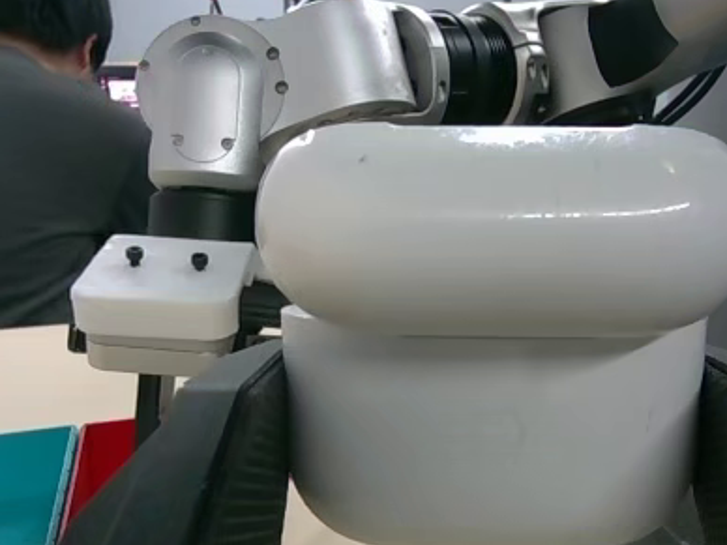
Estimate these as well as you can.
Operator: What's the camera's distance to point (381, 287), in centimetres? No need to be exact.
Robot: Approx. 8 centimetres
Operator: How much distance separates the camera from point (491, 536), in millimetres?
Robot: Approx. 84 millimetres
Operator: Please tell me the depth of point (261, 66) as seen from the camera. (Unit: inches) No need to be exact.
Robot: Approx. 11 inches
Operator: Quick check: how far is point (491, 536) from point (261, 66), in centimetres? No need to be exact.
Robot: Approx. 22 centimetres
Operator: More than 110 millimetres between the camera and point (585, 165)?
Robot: No
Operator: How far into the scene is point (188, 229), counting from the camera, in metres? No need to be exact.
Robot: Approx. 0.25 metres
